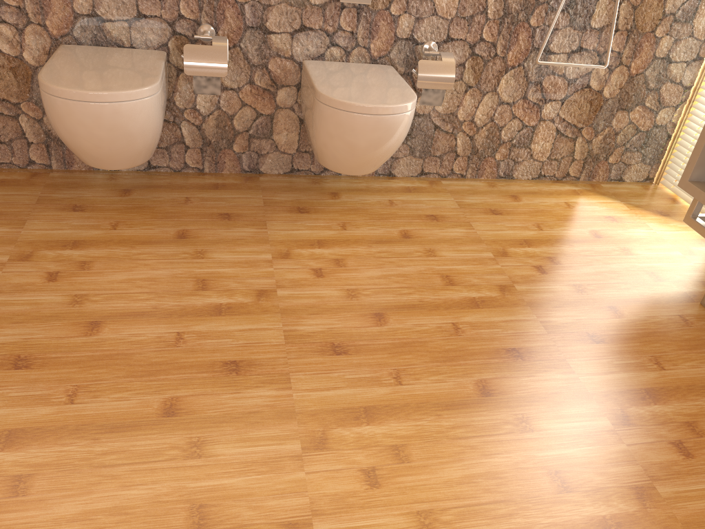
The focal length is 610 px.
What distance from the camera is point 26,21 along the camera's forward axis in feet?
7.03

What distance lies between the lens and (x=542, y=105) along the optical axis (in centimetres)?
271

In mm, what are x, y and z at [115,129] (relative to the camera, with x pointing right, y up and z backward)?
(-752, 427, -1937)

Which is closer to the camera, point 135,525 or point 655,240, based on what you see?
point 135,525

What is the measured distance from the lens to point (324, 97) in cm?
207

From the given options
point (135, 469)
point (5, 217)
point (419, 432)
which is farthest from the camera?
point (5, 217)

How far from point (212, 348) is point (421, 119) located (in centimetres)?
145

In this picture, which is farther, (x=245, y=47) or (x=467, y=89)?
(x=467, y=89)

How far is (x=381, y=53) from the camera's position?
8.03 feet

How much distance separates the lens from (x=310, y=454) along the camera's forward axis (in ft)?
4.71

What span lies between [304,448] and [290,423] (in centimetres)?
8

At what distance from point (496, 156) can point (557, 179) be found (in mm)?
367

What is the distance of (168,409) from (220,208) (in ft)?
3.44

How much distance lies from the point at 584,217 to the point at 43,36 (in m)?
2.26

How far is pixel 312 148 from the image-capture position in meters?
2.43

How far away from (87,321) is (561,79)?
2135 millimetres

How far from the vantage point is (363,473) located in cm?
140

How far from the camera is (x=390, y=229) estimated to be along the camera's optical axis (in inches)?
93.9

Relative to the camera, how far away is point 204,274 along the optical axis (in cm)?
199

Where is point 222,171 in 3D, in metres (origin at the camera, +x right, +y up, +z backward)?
(-0.55, 0.39, -2.60)

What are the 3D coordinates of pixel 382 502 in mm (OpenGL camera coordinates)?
(66, -524, -1346)

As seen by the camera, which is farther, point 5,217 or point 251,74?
point 251,74

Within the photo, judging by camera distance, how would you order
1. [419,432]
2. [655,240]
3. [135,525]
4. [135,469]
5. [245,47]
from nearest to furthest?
[135,525] → [135,469] → [419,432] → [245,47] → [655,240]
